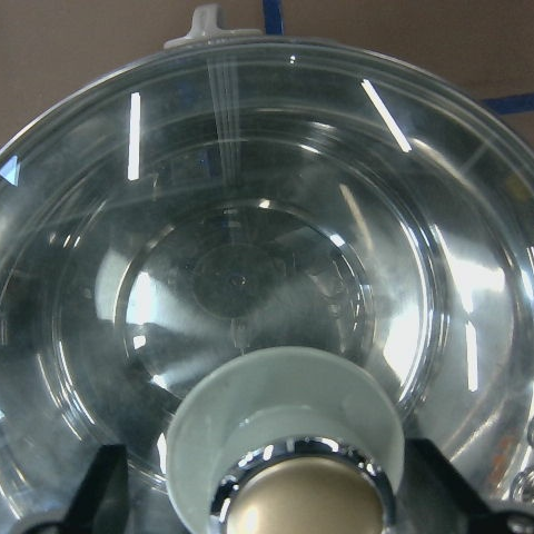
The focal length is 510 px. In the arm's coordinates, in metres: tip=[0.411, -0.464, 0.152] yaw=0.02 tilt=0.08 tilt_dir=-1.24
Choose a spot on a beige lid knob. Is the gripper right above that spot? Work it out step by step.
Beige lid knob: at (312, 494)
Going straight down, the gripper lands at: (242, 340)
Error right in the image ≈ 0.007 m
Error up in the image ≈ 0.015 m (measured parallel to the ground, though from here the point appears below the landing spot)
Image right, in the arm's axes = (cos(yaw), sin(yaw)) = (cos(0.02), sin(0.02)) = (1.000, 0.020)
Image up, in the arm's axes = (-sin(yaw), cos(yaw)) = (-0.020, 1.000)
Move = error right · image right + error up · image up = 0.007 · (1.000, 0.020) + 0.015 · (-0.020, 1.000) = (0.007, 0.015) m
Goal = tip + move = (0.411, -0.464) + (0.007, 0.015) = (0.418, -0.449) m
Distance to move = √(0.007² + 0.015²) = 0.017 m
Lined up (within 0.02 m)? 0.017 < 0.02, so yes
